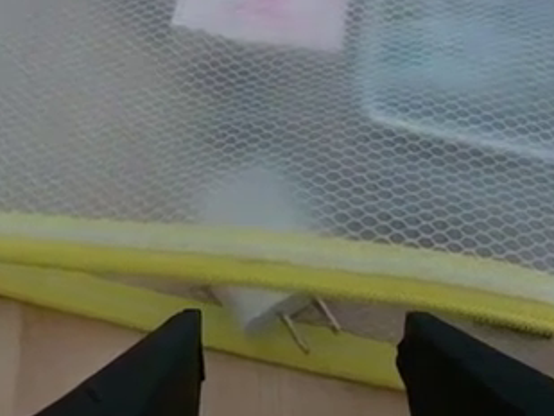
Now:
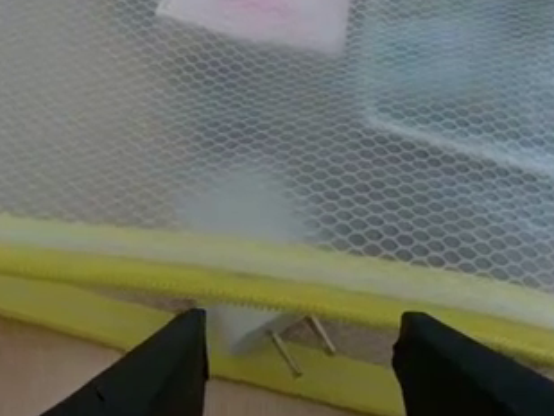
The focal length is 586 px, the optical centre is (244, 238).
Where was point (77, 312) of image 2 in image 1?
[105, 300]
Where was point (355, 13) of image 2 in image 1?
[354, 15]
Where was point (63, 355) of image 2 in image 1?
[92, 340]
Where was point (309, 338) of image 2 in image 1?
[316, 318]
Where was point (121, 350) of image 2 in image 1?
[145, 334]
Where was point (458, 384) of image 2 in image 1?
on the gripper
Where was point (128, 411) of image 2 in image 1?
on the gripper
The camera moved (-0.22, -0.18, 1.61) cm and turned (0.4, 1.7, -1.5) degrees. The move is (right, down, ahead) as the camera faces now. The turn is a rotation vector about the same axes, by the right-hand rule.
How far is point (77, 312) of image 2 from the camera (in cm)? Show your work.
In image 1: (105, 300)
Lens distortion: small
Without the rotation = (105, 300) rotated by (-0.4, -1.7, 1.5) degrees = (85, 301)
Parallax in y = 301 - 312 = -11 px
Pixels from centre = 301 - 238 = 63 px
Depth = (focal length * move down - pixels from centre * move ahead) / parallax = (586 * (-0.18) - 63 * 1.61) / (-11) = (-105.48 - 101.43) / (-11) = -206.91 / (-11) = 18.8 cm
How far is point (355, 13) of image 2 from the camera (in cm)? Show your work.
In image 1: (354, 15)
Lens distortion: small
Without the rotation = (354, 15) rotated by (-0.4, -1.7, 1.5) degrees = (342, 24)
Parallax in x = 342 - 355 = -13 px
Pixels from centre = 342 - 244 = 98 px
Depth = (focal length * move right - pixels from centre * move ahead) / parallax = (586 * (-0.22) - 98 * 1.61) / (-13) = (-128.92 - 157.78) / (-13) = -286.7 / (-13) = 22.1 cm
